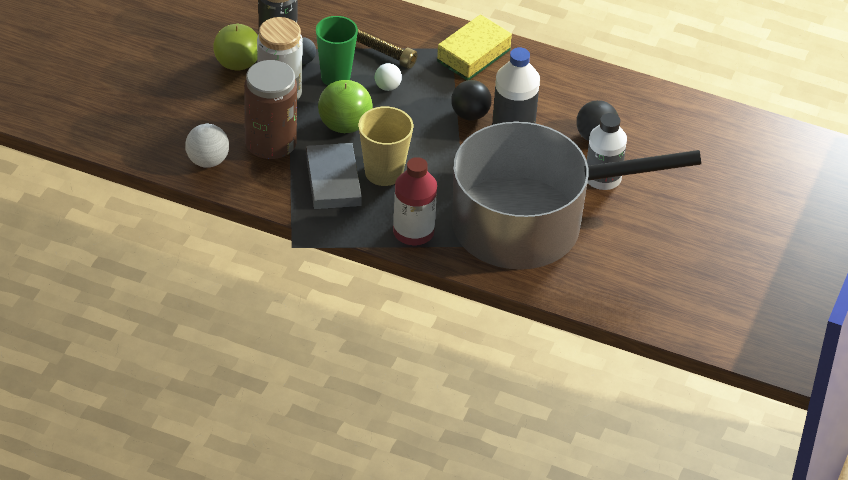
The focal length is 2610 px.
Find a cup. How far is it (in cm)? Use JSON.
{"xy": [336, 47], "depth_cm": 405.2}
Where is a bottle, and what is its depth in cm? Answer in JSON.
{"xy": [415, 204], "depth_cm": 383.0}
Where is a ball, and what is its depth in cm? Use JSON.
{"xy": [388, 77], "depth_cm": 409.4}
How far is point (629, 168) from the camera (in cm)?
385.2
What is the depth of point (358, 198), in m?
3.932
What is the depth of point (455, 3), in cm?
536.4
